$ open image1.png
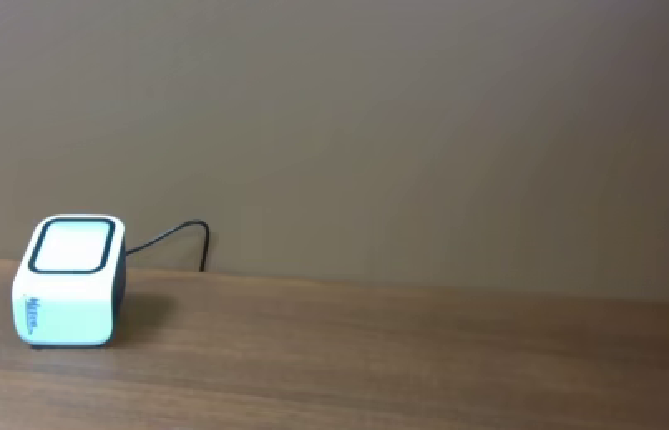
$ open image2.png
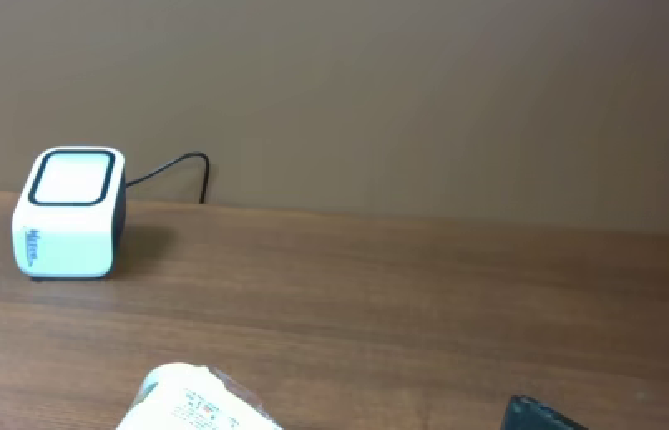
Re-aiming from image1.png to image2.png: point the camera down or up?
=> Down
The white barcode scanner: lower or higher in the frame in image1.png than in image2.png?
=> Lower
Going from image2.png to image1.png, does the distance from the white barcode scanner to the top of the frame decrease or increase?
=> Increase
